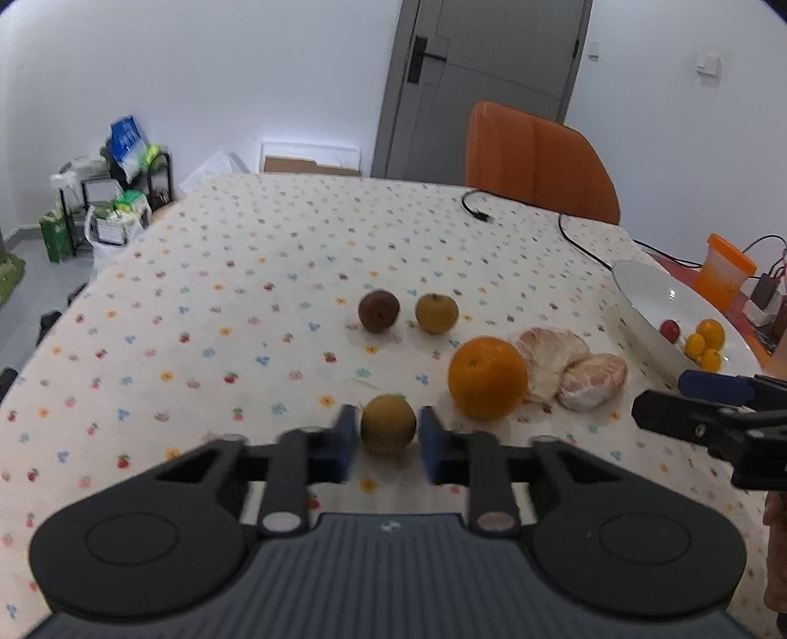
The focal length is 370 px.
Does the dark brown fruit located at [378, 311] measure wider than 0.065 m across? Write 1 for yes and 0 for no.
0
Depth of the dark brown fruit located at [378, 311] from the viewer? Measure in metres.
0.220 m
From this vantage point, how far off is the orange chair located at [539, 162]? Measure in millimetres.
678 mm
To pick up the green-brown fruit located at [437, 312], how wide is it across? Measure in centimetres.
2.8 cm
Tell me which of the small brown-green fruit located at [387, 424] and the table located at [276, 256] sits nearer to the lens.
the small brown-green fruit
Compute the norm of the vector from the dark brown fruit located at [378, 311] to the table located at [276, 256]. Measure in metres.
0.117 m
